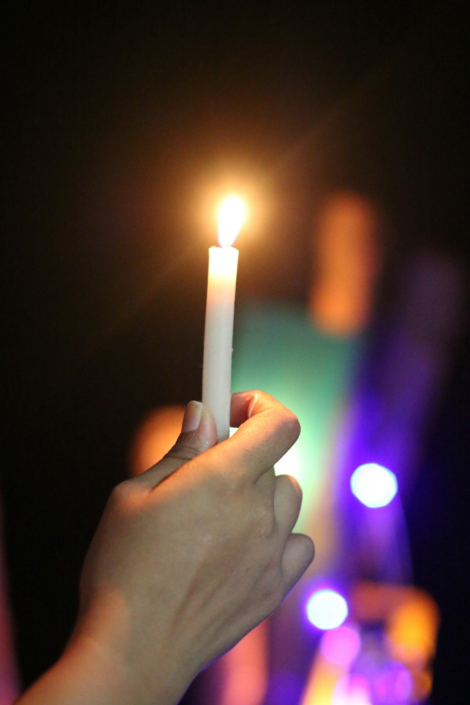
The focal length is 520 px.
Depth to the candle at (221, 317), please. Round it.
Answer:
24 centimeters
